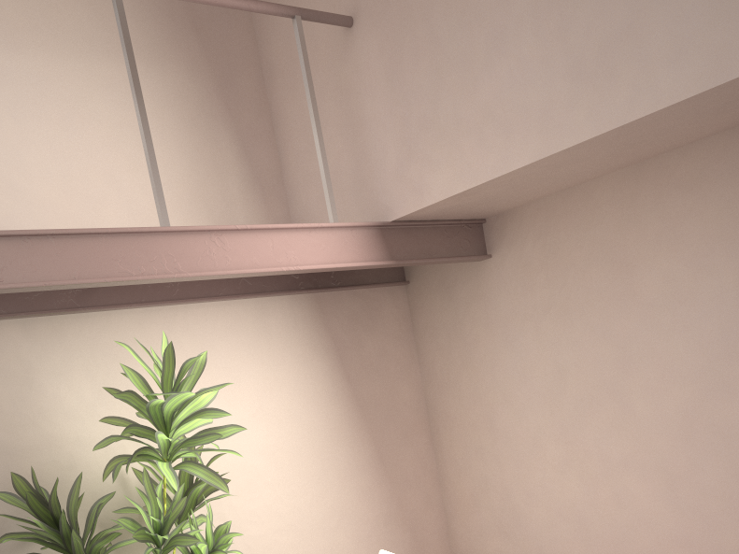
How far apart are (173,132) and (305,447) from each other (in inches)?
69.2

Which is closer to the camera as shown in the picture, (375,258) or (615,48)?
(615,48)

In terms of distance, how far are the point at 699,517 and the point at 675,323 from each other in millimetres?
920

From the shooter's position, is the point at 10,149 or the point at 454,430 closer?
the point at 10,149

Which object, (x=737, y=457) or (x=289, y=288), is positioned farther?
(x=289, y=288)

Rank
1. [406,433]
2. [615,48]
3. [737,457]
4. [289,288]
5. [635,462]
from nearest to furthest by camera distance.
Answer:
1. [615,48]
2. [737,457]
3. [635,462]
4. [289,288]
5. [406,433]

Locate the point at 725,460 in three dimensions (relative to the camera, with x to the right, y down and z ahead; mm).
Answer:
(1629, 808, 3746)

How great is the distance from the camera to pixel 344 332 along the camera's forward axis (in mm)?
5011

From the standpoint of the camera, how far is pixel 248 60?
5125 mm

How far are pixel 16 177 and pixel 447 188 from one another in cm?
196

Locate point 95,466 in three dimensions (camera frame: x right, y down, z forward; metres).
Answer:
(-1.29, 0.87, 3.94)

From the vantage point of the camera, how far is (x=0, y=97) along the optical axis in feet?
13.8

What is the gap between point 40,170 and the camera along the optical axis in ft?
13.9

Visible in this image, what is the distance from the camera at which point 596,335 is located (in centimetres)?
429

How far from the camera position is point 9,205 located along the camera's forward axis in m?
4.12

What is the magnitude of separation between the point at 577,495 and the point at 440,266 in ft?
5.15

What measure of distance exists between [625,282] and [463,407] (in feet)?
4.34

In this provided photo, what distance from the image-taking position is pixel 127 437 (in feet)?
11.7

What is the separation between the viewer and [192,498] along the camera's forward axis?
3747 millimetres

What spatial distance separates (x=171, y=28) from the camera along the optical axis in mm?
4864

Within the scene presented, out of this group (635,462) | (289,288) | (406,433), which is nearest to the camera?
(635,462)

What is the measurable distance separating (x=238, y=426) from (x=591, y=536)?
2034 millimetres

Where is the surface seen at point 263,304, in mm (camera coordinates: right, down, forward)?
(-568, 151, 4713)
